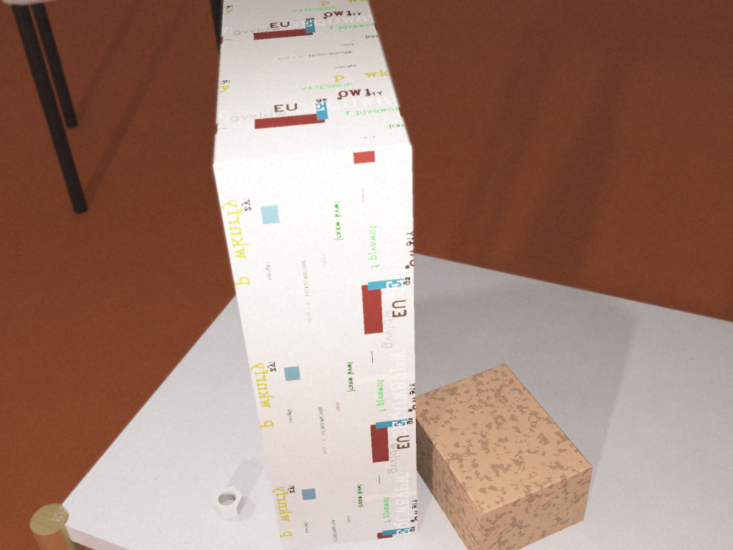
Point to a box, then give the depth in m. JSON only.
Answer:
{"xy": [498, 462], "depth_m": 0.385}

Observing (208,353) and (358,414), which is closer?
(358,414)

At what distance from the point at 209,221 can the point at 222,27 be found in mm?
1380

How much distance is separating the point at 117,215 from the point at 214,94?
53.5cm

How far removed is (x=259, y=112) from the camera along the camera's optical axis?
29.8cm

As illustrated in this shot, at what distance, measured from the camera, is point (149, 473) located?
439 mm

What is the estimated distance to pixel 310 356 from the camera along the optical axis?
0.327 m

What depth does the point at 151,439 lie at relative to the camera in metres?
0.457

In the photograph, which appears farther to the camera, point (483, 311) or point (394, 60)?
point (394, 60)

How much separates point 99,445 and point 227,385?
0.868 m

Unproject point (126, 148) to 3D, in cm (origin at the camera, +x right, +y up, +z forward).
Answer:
(-54.0, 28.4, 195.8)

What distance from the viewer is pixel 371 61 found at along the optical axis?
0.325 metres

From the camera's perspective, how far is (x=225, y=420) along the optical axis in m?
0.466

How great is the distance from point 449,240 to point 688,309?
438 millimetres

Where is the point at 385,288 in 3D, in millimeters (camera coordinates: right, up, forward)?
(7, -5, 311)

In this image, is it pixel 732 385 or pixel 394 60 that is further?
pixel 394 60

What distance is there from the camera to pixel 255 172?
27.6 cm

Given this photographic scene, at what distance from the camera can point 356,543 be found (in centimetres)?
40.2
